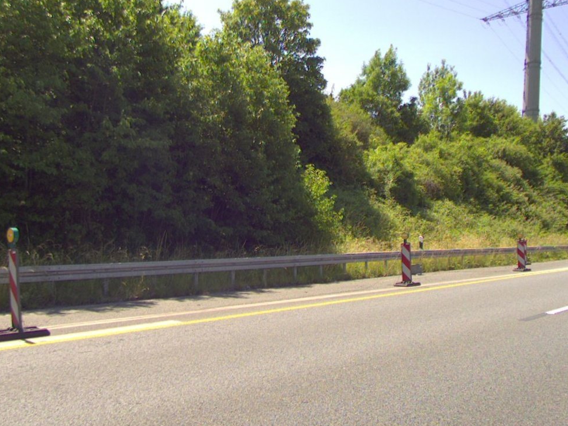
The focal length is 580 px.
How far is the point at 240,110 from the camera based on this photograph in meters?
18.8

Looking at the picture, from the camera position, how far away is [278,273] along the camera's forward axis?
17.3 m

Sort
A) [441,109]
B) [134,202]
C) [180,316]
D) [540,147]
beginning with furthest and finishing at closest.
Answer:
[540,147]
[441,109]
[134,202]
[180,316]

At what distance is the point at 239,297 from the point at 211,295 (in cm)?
72

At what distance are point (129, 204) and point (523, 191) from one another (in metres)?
37.6

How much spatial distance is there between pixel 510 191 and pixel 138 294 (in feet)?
126

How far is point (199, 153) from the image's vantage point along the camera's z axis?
17.5m

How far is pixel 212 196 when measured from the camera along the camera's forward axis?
2089 centimetres

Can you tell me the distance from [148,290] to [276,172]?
27.0 ft

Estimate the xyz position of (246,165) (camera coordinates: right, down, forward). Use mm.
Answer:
(-1279, -1485, 19224)

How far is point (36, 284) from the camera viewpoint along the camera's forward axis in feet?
37.2

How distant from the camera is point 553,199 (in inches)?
1923

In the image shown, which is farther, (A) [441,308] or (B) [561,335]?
(A) [441,308]

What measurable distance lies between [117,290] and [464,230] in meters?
25.3

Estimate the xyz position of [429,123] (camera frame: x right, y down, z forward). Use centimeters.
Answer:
(1168, -699, 4922)

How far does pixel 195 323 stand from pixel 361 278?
412 inches

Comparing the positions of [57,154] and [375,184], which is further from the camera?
[375,184]

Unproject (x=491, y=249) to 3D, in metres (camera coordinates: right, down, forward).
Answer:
(9.66, 1.69, 28.78)

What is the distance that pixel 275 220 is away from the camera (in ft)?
68.0

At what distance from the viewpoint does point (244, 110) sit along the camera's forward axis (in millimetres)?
18275

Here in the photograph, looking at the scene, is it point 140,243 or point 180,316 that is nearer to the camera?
point 180,316

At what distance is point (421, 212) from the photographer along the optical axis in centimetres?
3182

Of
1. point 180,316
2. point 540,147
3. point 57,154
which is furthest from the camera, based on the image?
point 540,147
